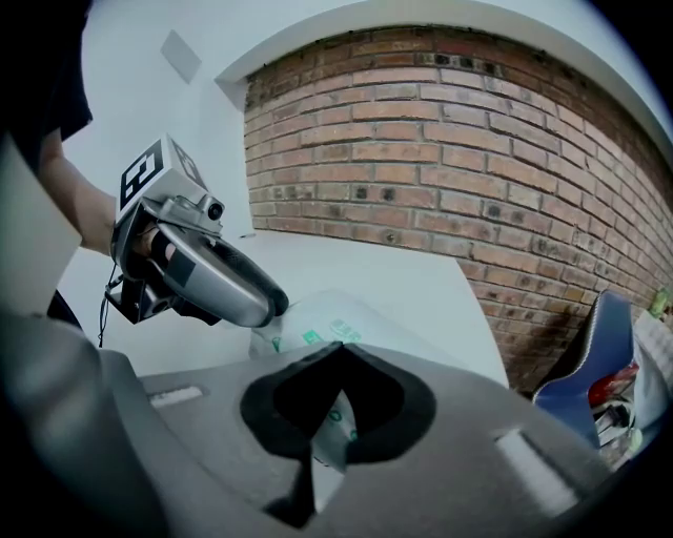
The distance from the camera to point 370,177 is 16.3 in.
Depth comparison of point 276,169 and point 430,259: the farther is point 276,169.
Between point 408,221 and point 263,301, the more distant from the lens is point 408,221.
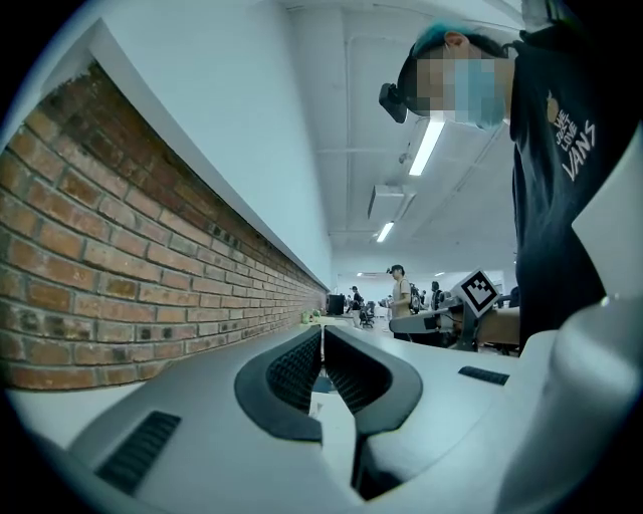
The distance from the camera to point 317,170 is 91.9 in.
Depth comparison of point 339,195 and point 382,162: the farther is point 339,195.
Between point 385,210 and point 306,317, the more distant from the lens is point 385,210.
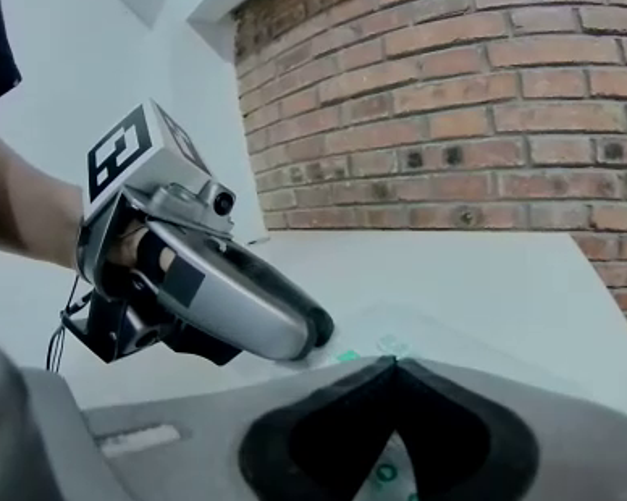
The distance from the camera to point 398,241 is 18.3 in.
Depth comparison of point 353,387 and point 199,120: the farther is point 199,120.
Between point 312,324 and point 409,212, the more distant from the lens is point 409,212.
